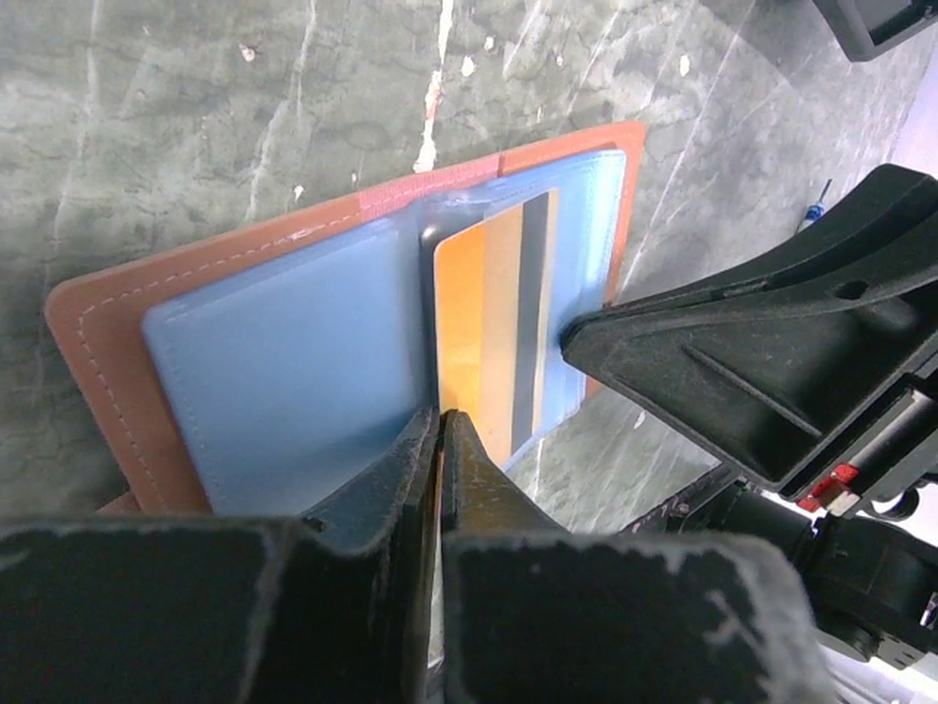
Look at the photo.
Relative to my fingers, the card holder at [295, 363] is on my left.
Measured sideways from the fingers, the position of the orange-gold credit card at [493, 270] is 0.005 m to the right.
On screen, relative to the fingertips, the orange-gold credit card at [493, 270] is higher.
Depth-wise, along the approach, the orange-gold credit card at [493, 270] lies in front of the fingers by 0.029 m.
